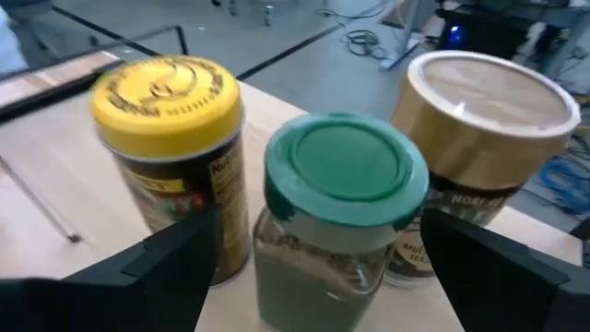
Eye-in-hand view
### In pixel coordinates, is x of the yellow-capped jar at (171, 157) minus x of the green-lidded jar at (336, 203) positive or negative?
negative

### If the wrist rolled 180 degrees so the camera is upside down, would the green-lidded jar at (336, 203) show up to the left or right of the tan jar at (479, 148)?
right

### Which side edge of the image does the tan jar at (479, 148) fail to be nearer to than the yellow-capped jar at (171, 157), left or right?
left

